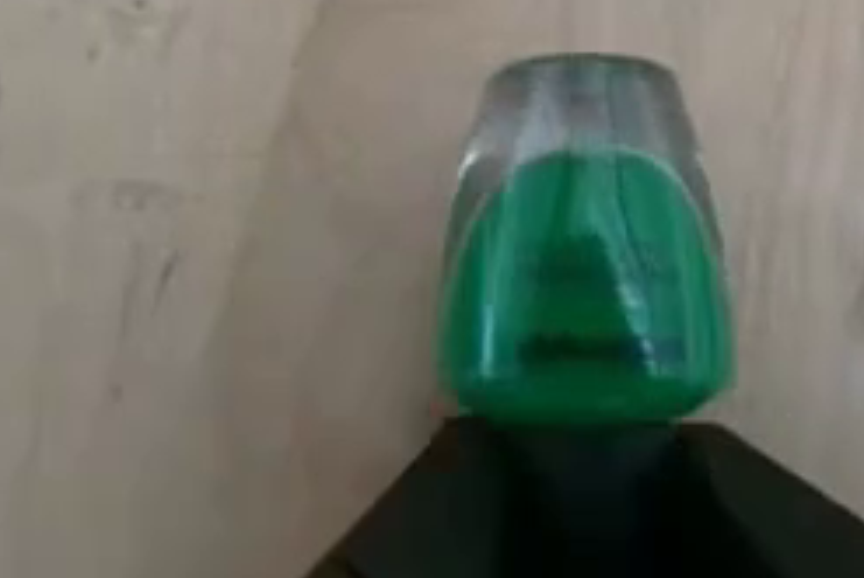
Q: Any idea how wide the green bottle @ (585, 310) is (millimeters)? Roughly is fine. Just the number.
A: 22
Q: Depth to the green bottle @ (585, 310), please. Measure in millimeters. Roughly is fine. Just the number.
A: 88
